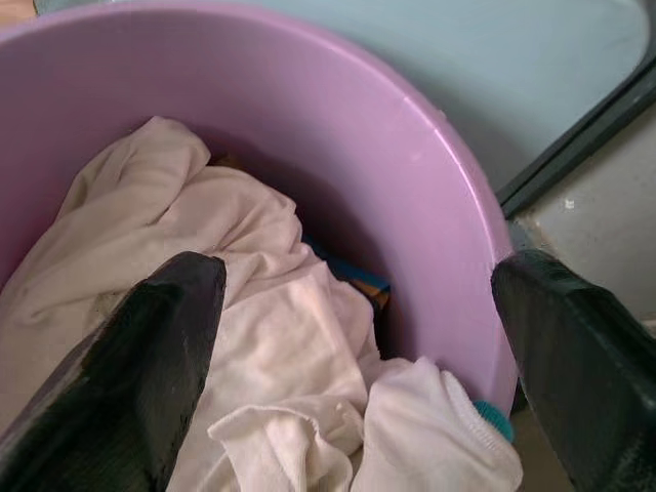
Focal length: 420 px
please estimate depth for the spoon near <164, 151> This image doesn't seem to have a spoon in it.
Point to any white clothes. <277, 338>
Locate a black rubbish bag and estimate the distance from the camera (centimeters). This image doesn't seem to have a black rubbish bag in it.
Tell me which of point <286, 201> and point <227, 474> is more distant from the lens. point <286, 201>
